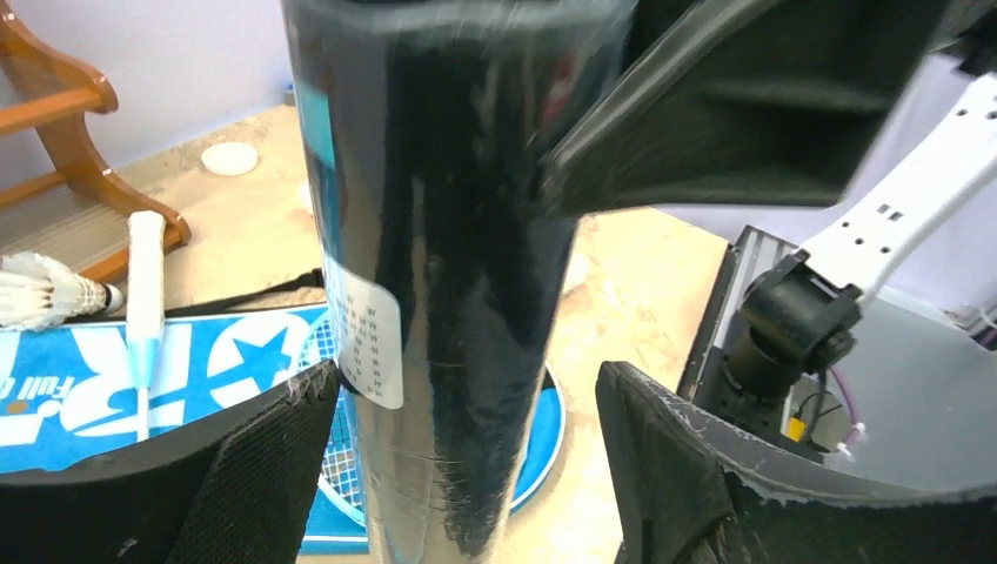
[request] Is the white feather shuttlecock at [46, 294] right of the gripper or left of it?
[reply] left
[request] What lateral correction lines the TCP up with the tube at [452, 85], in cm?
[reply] 0.1 left
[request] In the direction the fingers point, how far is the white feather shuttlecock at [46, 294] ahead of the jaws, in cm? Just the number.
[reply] 18.5
